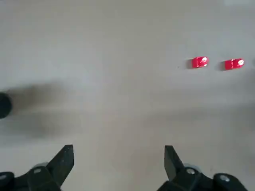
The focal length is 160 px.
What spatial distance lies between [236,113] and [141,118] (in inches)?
13.47

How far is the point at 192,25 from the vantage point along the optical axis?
0.526 metres

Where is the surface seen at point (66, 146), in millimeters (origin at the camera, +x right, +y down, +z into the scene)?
(-58, 45, 144)

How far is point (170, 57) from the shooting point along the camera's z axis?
53.6cm

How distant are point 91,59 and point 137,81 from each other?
176mm

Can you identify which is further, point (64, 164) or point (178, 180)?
point (64, 164)

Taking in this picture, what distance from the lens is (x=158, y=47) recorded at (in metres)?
0.533

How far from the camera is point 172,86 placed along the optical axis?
54.6cm

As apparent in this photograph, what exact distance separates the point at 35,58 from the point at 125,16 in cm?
34.6

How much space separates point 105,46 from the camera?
1.753ft

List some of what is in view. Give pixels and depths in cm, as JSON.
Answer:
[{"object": "vase", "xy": [4, 105], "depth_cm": 51.5}]

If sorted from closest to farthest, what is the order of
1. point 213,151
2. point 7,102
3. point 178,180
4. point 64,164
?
point 178,180 < point 64,164 < point 7,102 < point 213,151

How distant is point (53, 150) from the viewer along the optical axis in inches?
22.42

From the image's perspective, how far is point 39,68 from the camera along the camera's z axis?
0.543 meters

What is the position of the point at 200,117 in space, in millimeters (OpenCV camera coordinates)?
(259, 73, 553)

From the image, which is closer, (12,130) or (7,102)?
(7,102)

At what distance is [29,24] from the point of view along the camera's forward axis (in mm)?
530

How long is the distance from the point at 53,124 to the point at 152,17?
0.518 meters
